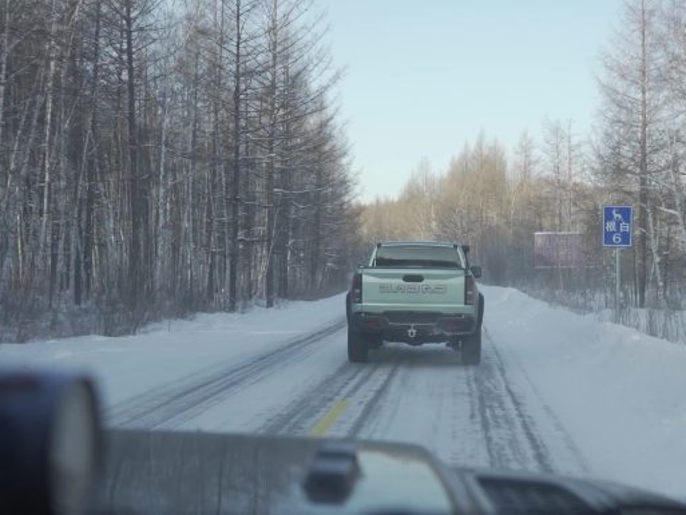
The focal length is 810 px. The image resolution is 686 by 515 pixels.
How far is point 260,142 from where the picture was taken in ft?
105

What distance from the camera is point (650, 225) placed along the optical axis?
32.9 m

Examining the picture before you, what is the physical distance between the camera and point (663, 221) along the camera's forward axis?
3385cm

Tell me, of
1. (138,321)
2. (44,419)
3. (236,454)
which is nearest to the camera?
(44,419)

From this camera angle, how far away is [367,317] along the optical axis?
13.4m

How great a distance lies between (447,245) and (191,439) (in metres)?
11.8

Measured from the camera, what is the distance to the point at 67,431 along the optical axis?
1.56 m

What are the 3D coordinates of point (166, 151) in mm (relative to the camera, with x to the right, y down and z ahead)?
(-6922, -4148, 31965)

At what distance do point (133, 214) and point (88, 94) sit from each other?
5.05 m

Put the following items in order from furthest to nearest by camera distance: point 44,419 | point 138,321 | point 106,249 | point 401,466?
point 106,249
point 138,321
point 401,466
point 44,419

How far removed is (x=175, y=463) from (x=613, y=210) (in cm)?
1645

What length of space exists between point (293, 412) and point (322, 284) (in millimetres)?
45867

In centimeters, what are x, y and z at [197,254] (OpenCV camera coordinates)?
(-792, -14, 4423)

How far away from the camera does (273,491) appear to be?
2.80 metres

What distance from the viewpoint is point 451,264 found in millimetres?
15039

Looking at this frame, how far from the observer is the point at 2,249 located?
3220 centimetres

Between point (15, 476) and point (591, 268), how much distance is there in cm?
3842

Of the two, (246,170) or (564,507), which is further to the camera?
(246,170)

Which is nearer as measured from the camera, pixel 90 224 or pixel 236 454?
pixel 236 454

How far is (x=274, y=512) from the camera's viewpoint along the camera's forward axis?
2513mm

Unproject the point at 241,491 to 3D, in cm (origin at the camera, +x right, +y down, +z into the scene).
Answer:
(-37, 86, 297)

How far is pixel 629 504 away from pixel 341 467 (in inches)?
65.3
